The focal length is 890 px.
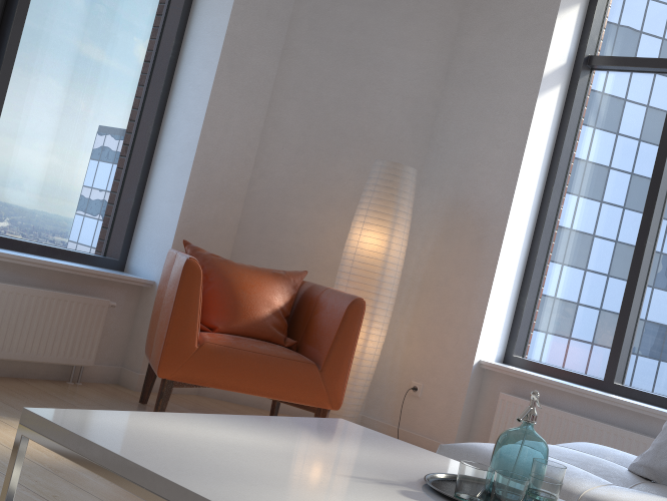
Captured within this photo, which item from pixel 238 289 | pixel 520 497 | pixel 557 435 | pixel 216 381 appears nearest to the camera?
pixel 520 497

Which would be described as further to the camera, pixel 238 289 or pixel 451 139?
pixel 451 139

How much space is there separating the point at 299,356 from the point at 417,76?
209 centimetres

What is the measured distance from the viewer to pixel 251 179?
207 inches

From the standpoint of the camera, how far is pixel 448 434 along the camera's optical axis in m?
4.95

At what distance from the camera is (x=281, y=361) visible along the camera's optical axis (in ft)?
13.2

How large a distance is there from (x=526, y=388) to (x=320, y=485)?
329 cm

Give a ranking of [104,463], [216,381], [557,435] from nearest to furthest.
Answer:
[104,463] → [216,381] → [557,435]

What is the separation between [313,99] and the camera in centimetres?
530

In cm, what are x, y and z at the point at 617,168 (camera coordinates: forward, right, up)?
(510, 165, 48)

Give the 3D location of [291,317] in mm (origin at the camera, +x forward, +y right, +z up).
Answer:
(4666, -216, -349)

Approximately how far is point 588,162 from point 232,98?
2.11 m

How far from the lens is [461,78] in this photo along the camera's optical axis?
17.4 feet

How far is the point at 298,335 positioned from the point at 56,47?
6.42 ft

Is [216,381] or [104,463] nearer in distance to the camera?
[104,463]

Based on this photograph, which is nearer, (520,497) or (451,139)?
(520,497)

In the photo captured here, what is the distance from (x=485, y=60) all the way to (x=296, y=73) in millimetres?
1118

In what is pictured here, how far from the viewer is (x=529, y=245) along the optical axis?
5205 mm

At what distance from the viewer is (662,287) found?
4822mm

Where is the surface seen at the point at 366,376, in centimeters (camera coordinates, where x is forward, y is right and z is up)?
(485, 18, -69)

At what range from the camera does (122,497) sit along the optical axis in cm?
291

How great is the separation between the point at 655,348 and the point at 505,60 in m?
1.84

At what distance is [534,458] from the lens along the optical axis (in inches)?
78.7
